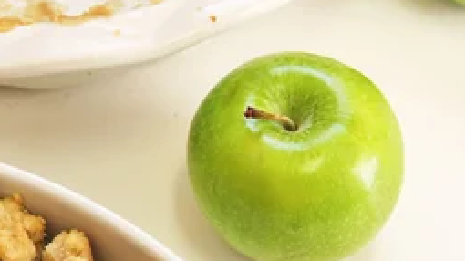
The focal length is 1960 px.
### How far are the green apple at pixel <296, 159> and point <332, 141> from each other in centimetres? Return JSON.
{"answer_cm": 1.5}

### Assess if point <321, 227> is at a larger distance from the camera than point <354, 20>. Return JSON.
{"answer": false}

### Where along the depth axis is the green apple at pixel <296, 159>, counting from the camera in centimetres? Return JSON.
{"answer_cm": 67.8}

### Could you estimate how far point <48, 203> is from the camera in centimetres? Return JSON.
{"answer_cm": 66.1}

